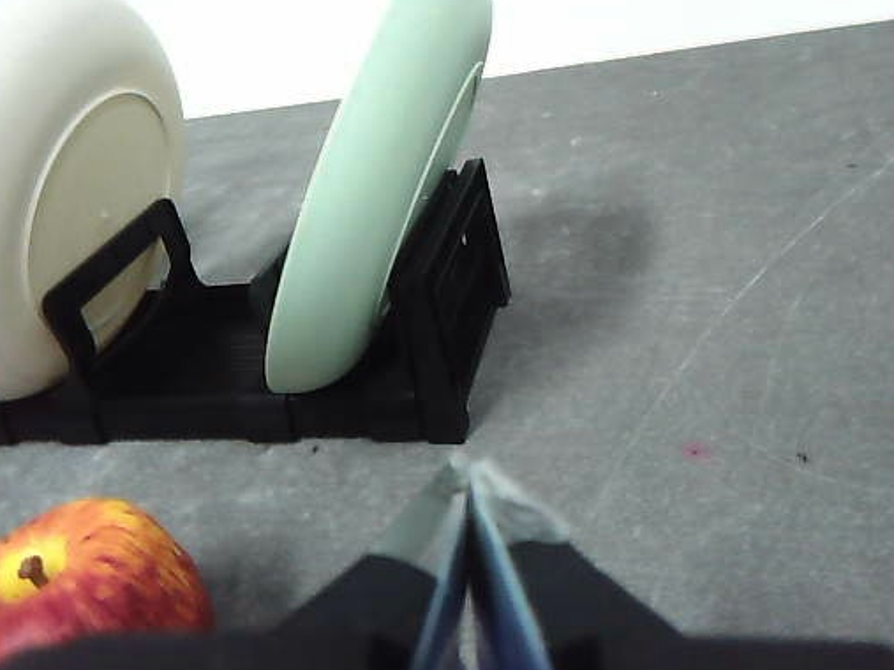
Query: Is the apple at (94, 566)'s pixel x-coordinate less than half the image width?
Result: yes
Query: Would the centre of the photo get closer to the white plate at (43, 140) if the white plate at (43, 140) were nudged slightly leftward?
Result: no
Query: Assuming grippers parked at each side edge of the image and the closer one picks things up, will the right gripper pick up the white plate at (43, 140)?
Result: no
